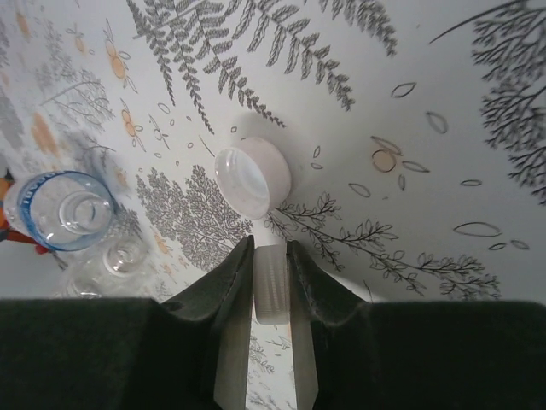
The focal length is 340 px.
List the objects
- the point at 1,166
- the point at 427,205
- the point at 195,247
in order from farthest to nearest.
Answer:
1. the point at 1,166
2. the point at 195,247
3. the point at 427,205

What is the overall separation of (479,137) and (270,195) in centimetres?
6.8

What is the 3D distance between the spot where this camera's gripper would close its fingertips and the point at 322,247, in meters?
0.024

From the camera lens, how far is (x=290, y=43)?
10.5 centimetres

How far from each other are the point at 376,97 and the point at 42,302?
8.9 centimetres

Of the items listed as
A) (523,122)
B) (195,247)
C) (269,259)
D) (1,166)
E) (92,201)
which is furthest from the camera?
(1,166)

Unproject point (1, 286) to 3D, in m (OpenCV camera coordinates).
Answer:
(-0.556, 0.168, 0.676)

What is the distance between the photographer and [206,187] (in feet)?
0.580

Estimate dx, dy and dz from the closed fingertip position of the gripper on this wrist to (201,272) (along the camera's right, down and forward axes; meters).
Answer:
(-0.048, 0.029, 0.082)

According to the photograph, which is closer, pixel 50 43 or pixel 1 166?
pixel 50 43

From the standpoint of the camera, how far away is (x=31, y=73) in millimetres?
282

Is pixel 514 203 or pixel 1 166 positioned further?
pixel 1 166

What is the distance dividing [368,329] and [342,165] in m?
0.084

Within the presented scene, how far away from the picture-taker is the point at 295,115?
4.58 inches

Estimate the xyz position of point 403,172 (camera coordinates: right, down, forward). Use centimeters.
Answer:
(3.8, -0.9, 9.9)

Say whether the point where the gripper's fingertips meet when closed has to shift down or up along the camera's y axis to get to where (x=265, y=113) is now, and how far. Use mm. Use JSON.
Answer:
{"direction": "up", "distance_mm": 53}

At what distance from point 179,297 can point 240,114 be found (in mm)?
79

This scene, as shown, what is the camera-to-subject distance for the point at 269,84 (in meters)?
0.118

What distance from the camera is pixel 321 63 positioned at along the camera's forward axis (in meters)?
0.101

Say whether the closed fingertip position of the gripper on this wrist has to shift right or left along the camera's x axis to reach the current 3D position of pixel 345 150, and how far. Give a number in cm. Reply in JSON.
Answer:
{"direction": "right", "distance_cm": 2.5}

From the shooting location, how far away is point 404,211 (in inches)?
4.13

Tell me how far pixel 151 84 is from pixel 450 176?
0.473 feet

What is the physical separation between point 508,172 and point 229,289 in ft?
0.248

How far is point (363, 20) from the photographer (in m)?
0.087

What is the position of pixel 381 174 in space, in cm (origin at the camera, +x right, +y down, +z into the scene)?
(3.3, -0.9, 10.4)

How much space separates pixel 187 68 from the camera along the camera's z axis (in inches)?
5.66

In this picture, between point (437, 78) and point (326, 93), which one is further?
point (326, 93)
